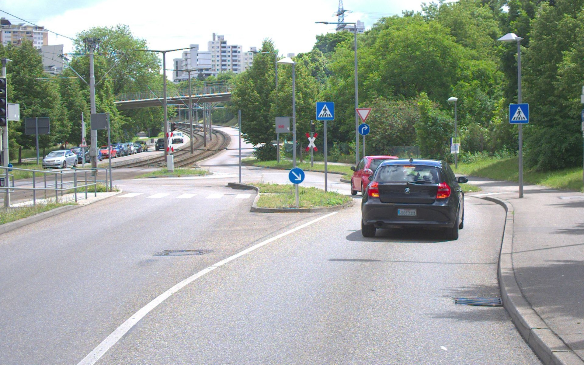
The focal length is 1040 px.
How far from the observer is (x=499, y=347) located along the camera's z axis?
27.8ft

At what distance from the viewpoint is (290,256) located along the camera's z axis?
605 inches

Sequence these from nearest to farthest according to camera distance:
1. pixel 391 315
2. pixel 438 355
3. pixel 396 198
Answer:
pixel 438 355 → pixel 391 315 → pixel 396 198

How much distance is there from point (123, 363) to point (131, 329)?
1.36 metres

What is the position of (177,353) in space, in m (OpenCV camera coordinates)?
(-0.87, 1.35, 8.09)

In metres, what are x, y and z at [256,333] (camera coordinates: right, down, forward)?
(-0.29, 1.32, 8.99)

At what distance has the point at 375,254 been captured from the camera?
15.9 m

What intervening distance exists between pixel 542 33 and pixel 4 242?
3187 cm

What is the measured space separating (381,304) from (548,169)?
3656cm

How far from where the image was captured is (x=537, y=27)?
5012 centimetres

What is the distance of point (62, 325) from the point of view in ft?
30.6

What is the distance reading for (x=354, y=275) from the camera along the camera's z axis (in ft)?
43.3

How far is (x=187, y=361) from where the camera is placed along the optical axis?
774cm

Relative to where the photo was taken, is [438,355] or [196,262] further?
[196,262]

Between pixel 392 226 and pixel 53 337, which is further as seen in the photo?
pixel 392 226

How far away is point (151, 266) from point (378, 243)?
16.1ft

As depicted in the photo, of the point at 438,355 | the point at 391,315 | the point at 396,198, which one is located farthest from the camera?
the point at 396,198

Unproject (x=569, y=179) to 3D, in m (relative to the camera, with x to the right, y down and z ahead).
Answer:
(10.74, 0.04, 40.12)

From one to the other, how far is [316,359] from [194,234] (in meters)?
11.5

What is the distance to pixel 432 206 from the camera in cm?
1749

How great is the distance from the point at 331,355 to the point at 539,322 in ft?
6.79

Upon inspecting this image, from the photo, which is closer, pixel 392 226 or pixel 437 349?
pixel 437 349

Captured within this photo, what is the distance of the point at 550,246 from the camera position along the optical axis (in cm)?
1598
